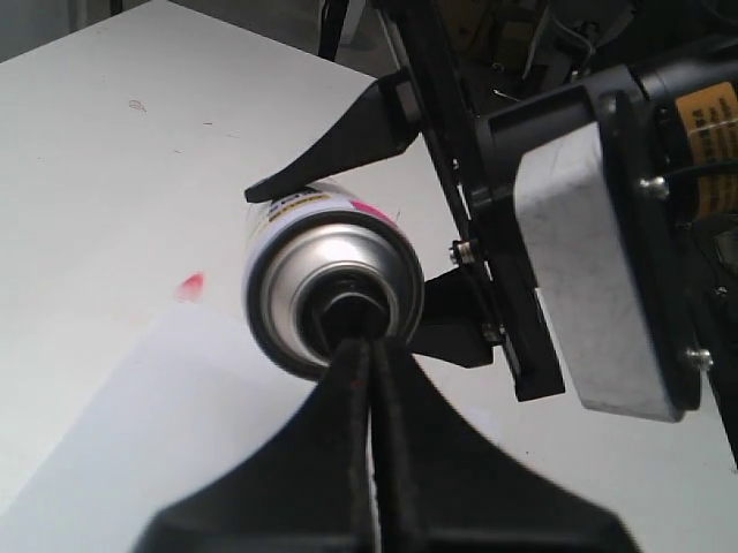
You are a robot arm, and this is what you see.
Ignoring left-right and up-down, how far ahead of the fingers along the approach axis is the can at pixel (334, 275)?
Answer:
4.8 cm
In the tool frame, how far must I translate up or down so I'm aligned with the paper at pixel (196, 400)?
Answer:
12.3 cm down
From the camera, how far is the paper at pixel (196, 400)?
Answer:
32.7 cm
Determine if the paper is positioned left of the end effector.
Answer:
yep
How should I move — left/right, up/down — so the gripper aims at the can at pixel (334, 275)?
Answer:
1.1 cm left, 0.8 cm up
